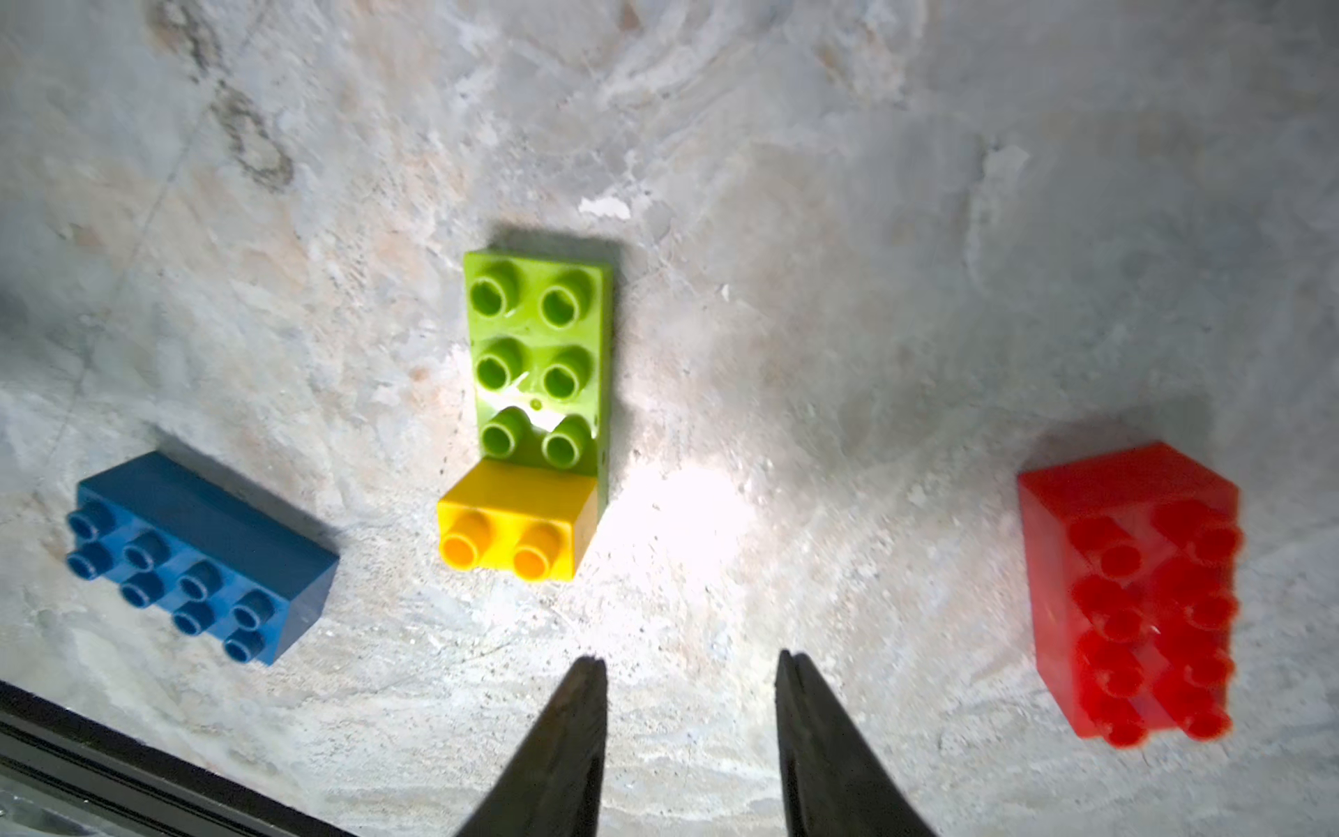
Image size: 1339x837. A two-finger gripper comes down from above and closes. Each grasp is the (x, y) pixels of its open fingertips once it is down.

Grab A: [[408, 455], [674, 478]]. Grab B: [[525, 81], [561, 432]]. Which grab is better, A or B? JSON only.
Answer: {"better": "A", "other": "finger_hits_object"}

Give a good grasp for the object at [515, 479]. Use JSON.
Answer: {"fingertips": [[431, 442], [649, 479]]}

